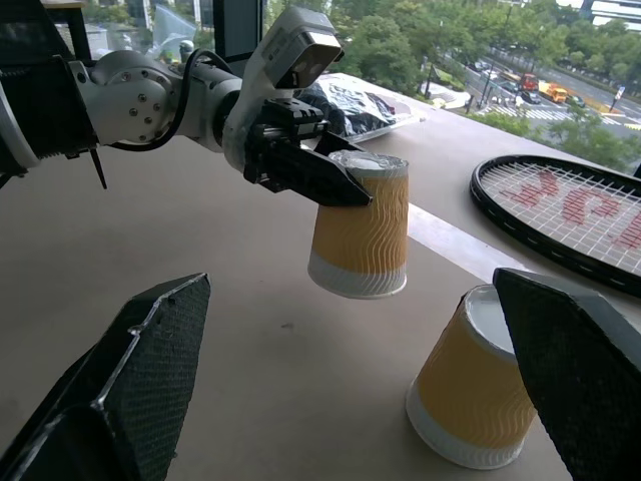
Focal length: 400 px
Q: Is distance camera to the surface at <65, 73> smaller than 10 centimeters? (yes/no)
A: No
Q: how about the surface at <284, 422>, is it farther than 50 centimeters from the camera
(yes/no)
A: No
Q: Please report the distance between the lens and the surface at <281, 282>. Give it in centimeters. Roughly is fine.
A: Estimated at 32 centimeters.
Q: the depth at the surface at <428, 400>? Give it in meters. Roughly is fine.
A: It's 0.22 meters away.
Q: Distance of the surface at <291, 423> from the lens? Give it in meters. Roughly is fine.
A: Maybe 0.23 meters.
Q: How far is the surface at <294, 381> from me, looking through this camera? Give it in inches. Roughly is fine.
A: It's roughly 10 inches from the lens.
